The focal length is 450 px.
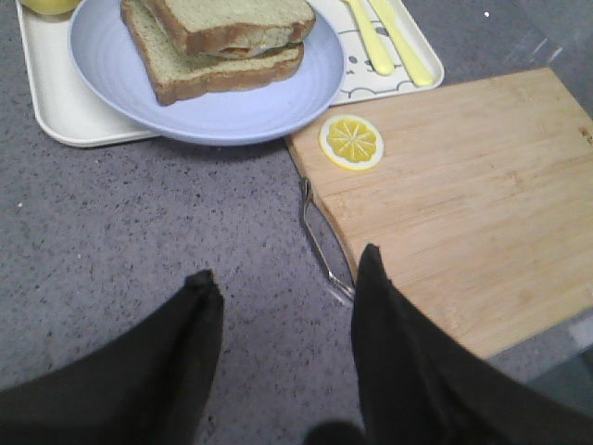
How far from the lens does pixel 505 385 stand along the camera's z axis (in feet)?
0.238

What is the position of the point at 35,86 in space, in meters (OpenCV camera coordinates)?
(-0.201, -0.088, 0.352)

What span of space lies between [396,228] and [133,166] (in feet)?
0.691

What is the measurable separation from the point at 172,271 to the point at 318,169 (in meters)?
0.138

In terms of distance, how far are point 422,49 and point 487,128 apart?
11.6cm

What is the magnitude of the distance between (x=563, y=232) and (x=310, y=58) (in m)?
0.270

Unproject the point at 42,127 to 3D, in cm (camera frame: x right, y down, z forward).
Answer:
(-18.7, -5.5, 33.6)

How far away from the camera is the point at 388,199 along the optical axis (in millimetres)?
371

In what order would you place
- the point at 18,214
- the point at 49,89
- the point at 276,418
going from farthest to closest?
the point at 49,89 > the point at 18,214 > the point at 276,418

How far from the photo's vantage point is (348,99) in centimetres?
42.0

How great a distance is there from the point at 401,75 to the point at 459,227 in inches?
7.06

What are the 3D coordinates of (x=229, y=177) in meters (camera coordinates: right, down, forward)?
(-0.055, -0.020, 0.368)

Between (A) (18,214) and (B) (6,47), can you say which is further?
(B) (6,47)

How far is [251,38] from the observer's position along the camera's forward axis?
1.172 feet

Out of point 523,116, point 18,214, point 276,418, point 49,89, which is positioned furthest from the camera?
point 523,116

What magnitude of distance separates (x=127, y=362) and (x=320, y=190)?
0.952 ft

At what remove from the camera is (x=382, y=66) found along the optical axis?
1.514 ft

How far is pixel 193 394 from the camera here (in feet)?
0.310

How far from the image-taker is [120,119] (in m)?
0.369

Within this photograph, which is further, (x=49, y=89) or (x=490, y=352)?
(x=49, y=89)

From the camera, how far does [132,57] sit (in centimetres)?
39.9

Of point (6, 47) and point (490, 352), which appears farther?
point (6, 47)

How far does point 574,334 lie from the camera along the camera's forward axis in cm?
36.4
